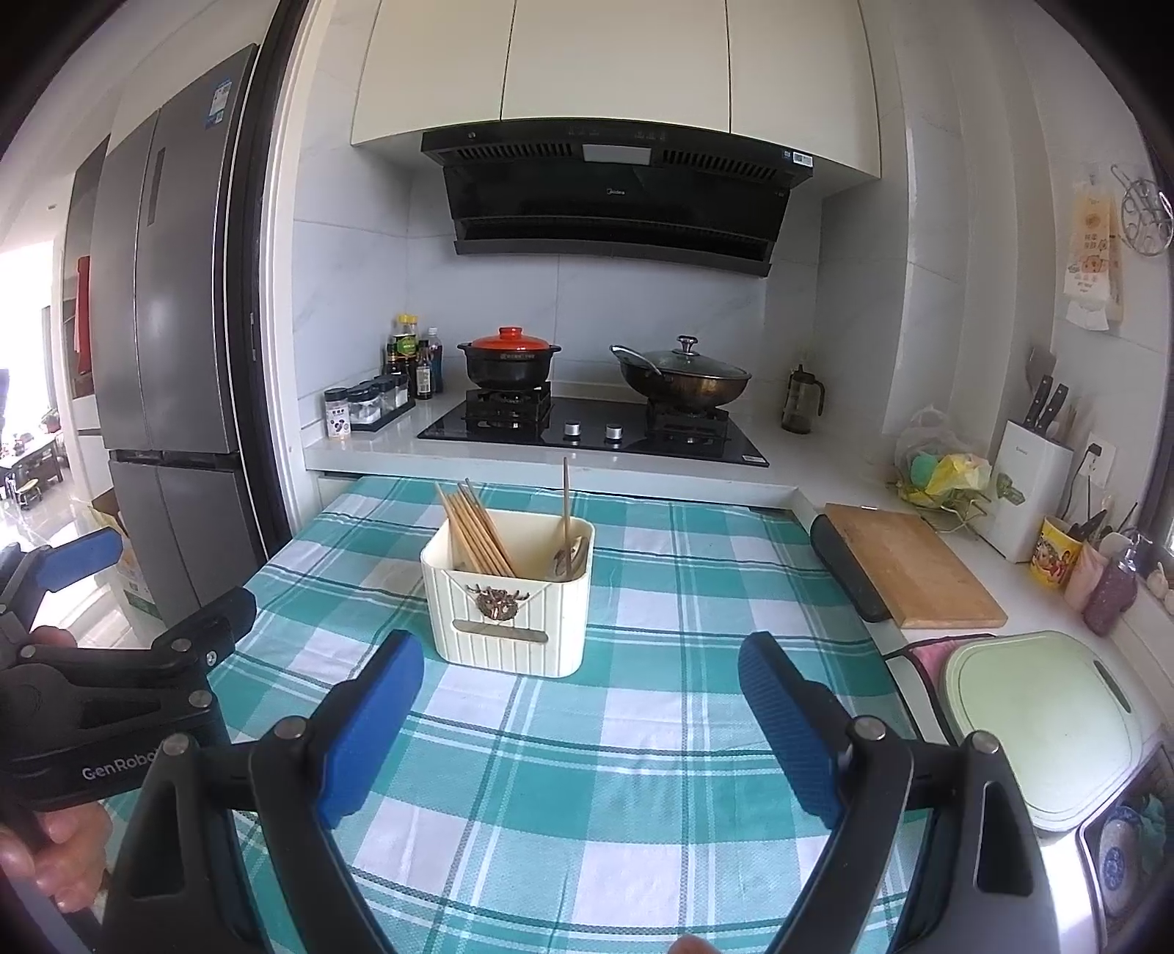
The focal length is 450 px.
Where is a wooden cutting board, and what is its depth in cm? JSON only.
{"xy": [910, 565], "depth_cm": 51.3}
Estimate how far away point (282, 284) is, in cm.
66.5
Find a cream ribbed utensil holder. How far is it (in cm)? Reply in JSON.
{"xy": [513, 609], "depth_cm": 40.5}
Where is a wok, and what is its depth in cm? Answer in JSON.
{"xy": [682, 378], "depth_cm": 90.4}
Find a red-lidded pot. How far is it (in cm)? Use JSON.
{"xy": [509, 360], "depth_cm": 97.8}
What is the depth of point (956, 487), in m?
0.621
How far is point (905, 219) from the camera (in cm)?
61.2
